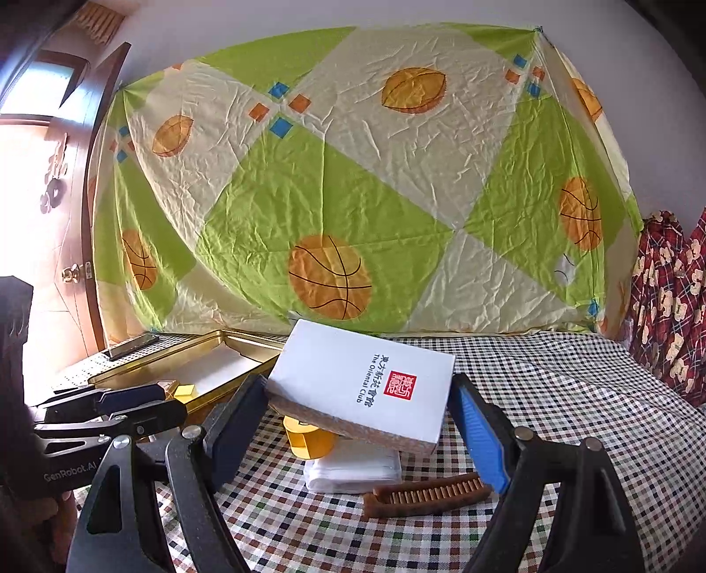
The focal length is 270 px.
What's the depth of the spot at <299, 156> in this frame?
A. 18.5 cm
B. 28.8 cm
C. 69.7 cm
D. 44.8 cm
D.
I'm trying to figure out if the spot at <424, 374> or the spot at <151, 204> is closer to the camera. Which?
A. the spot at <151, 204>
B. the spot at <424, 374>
B.
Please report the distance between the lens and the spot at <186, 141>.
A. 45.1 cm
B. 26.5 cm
A.
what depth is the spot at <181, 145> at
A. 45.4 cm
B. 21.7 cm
A.
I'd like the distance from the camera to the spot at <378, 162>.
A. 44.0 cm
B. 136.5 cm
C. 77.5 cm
A.
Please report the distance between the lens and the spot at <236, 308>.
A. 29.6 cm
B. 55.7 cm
B.
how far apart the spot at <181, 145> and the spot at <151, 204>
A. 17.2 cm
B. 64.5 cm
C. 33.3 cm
A.
